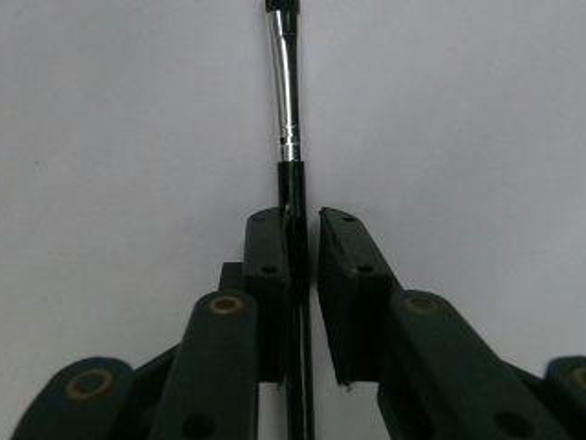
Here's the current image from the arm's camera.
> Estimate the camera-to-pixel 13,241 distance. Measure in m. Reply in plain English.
Its depth is about 0.103 metres.
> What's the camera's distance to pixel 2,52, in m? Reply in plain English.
I'd say 0.103 metres.
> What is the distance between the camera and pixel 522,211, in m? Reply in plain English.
It's about 0.117 metres away.
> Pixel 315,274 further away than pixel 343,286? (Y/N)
Y.
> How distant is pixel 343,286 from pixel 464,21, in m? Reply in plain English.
It comes to 0.087 metres.
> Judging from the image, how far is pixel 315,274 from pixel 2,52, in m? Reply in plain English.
Estimated: 0.104 metres.
